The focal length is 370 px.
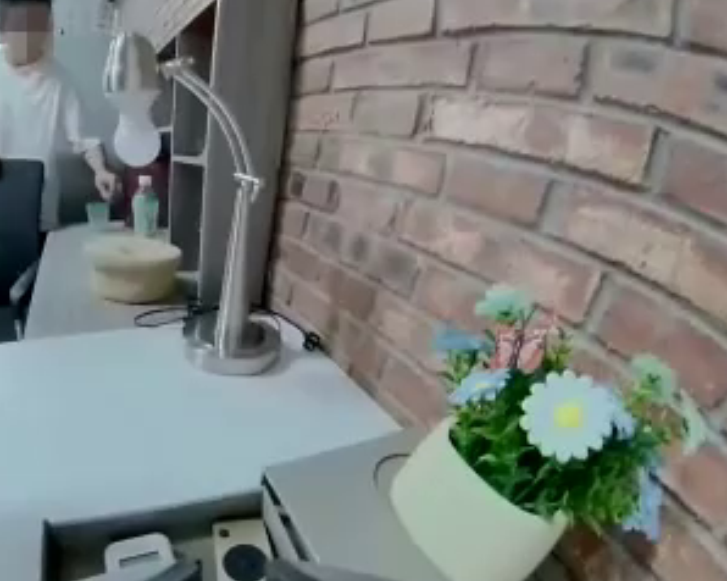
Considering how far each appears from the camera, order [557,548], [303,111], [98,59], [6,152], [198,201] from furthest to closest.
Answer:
[98,59] > [6,152] > [198,201] > [303,111] > [557,548]

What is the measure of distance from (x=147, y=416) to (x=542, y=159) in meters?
0.464

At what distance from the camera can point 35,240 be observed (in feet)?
3.103

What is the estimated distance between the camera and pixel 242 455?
0.337 metres

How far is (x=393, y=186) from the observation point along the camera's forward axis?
1.572 ft

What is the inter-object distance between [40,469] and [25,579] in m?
0.118

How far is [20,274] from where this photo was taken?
933 mm

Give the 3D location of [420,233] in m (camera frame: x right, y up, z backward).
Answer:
(0.065, 0.065, -0.449)

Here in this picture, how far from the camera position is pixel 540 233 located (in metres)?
0.346

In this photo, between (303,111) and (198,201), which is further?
(198,201)

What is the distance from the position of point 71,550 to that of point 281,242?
59.5 centimetres

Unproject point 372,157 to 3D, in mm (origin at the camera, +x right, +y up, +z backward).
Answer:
(16, 172, -505)

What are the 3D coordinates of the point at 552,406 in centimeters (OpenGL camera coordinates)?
(8.1, -4.4, -15.4)

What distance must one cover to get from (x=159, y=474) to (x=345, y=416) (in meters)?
0.240

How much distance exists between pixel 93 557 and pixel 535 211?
46.4 centimetres

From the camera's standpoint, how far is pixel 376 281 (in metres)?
0.506

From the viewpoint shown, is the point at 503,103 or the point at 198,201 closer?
the point at 503,103

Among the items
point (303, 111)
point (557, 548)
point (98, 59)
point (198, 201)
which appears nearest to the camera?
point (557, 548)

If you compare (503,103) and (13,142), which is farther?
(13,142)

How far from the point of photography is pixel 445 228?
0.424 meters

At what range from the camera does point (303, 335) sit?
63.2 centimetres

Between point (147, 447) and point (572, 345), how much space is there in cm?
40.4

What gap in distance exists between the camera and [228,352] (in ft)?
1.539
